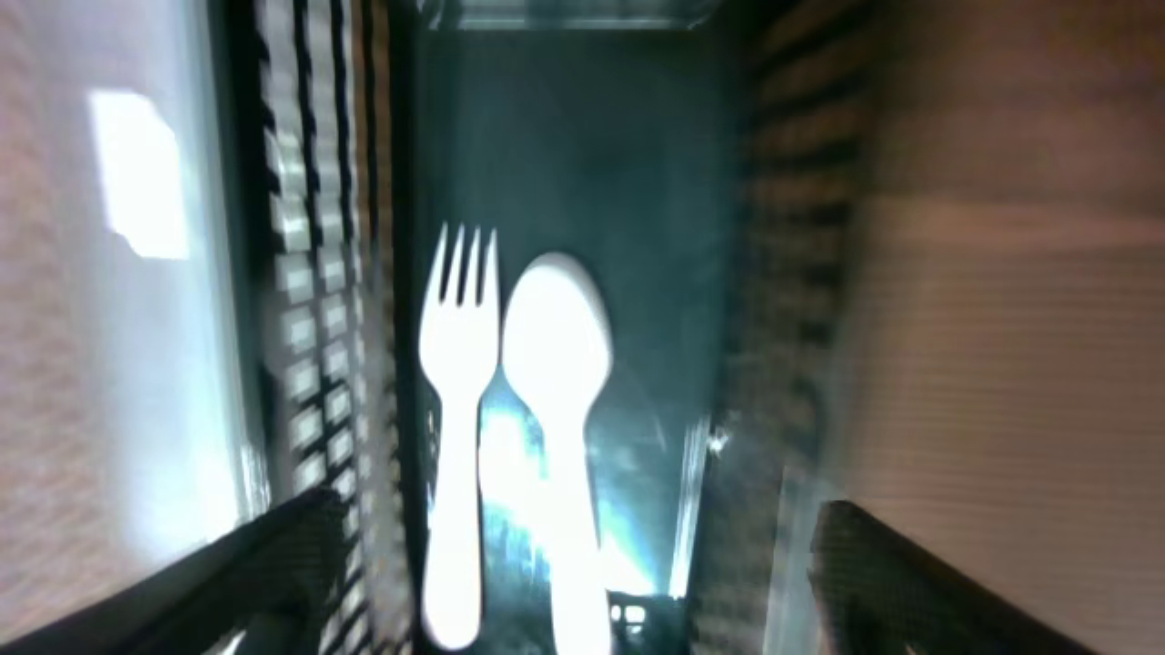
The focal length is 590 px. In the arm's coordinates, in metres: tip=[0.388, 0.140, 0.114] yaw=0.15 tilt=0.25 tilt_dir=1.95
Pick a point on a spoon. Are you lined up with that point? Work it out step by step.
Spoon: pixel (556, 335)
Spot straight below the gripper: (598, 359)
Offset right in the picture ≈ -0.015 m
Offset up in the picture ≈ 0.009 m
Picture right, in the arm's axes = (cos(yaw), sin(yaw)) = (cos(0.15), sin(0.15)) = (0.989, 0.149)
Picture up, in the arm's axes = (-sin(yaw), cos(yaw)) = (-0.149, 0.989)
Move = offset right × picture right + offset up × picture up = -0.015 × (0.989, 0.149) + 0.009 × (-0.149, 0.989) = (-0.016, 0.007) m
Goal = tip + move = (0.388, 0.140) + (-0.016, 0.007) = (0.372, 0.147) m
Distance to move = √((-0.016)² + 0.007²) = 0.017 m
Lined up (within 0.02 m)? 0.017 < 0.02, so yes
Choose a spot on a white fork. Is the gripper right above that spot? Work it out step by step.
White fork: pixel (459, 324)
Spot straight below the gripper: (598, 359)
Offset right in the picture ≈ -0.049 m
Offset up in the picture ≈ 0.013 m
Picture right, in the arm's axes = (cos(yaw), sin(yaw)) = (cos(0.15), sin(0.15)) = (0.989, 0.149)
Picture up, in the arm's axes = (-sin(yaw), cos(yaw)) = (-0.149, 0.989)
Move = offset right × picture right + offset up × picture up = -0.049 × (0.989, 0.149) + 0.013 × (-0.149, 0.989) = (-0.050, 0.006) m
Goal = tip + move = (0.388, 0.140) + (-0.050, 0.006) = (0.338, 0.146) m
Distance to move = √((-0.050)² + 0.006²) = 0.050 m
Lined up (within 0.02 m)? 0.050 ≥ 0.02, so no
